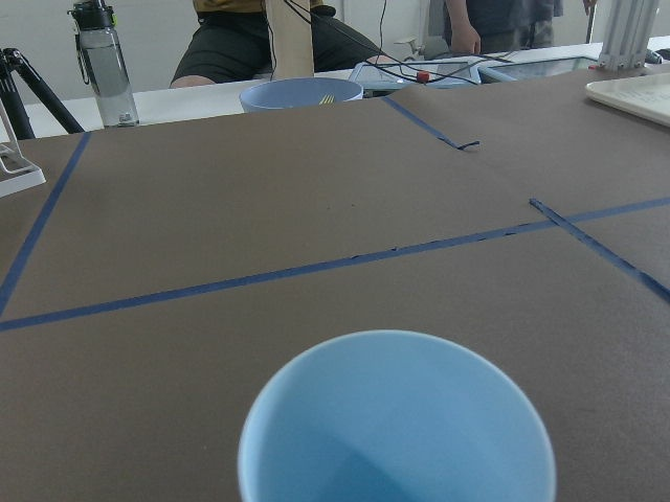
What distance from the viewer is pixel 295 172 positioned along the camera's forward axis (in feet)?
1.59

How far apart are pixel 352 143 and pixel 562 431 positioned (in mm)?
393

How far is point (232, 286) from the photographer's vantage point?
0.33m

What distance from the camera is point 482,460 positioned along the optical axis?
0.15 m

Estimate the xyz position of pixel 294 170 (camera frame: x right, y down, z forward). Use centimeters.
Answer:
(-4.1, -8.3, 48.5)

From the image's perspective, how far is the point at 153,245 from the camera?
0.38 m

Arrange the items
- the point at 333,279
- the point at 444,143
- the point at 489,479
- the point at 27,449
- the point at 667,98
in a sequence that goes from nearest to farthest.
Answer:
the point at 489,479, the point at 27,449, the point at 333,279, the point at 444,143, the point at 667,98

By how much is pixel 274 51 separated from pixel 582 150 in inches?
35.13

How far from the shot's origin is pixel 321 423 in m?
0.16

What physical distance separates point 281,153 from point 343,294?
0.868 feet

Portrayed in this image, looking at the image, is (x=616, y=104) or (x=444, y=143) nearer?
(x=444, y=143)

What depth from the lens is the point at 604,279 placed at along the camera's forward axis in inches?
12.25

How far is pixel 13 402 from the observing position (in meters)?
0.25

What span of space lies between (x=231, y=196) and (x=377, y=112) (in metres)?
0.28

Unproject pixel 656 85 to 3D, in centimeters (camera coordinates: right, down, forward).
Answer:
(45.1, -23.7, 67.9)

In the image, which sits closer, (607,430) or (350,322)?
(607,430)

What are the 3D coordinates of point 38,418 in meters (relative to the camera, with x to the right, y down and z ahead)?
(-0.146, 0.081, 0.238)

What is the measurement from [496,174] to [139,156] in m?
0.38

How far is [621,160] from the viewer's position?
470 millimetres

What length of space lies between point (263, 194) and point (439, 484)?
32.9 centimetres

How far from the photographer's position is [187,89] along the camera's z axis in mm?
1231

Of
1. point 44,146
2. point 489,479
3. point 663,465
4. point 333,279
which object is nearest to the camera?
point 489,479
